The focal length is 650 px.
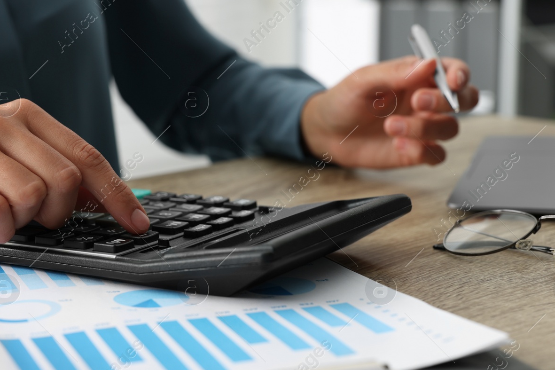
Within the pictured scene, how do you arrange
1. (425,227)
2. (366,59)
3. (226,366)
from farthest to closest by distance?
1. (366,59)
2. (425,227)
3. (226,366)

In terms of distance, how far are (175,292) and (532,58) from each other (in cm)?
245

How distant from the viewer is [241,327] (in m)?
0.35

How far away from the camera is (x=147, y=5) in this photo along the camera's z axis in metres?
1.07

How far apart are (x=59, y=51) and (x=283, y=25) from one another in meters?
2.14

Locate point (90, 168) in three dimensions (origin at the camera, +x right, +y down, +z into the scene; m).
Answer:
(-0.14, -0.01, 0.48)

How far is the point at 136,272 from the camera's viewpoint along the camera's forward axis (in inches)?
16.3

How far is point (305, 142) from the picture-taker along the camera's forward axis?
34.9 inches

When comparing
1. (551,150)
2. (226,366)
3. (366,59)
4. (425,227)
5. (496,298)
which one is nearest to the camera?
(226,366)

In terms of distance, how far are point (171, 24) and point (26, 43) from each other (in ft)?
0.88

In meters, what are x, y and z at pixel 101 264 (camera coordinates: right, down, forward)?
(-0.12, 0.05, 0.43)

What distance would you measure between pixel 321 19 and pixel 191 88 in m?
1.98

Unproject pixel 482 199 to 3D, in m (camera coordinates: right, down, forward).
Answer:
(0.20, 0.01, 0.64)

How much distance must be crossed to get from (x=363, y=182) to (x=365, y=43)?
2.08 metres

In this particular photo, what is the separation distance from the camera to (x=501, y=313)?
0.39 m

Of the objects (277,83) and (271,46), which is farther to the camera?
(271,46)

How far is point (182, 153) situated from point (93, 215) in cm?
67

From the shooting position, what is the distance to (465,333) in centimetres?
34

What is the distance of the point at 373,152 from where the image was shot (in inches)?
32.1

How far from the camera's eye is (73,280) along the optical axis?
0.44m

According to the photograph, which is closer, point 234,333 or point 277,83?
point 234,333

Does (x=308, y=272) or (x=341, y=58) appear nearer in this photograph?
(x=308, y=272)

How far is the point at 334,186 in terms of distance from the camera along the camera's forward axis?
2.49ft
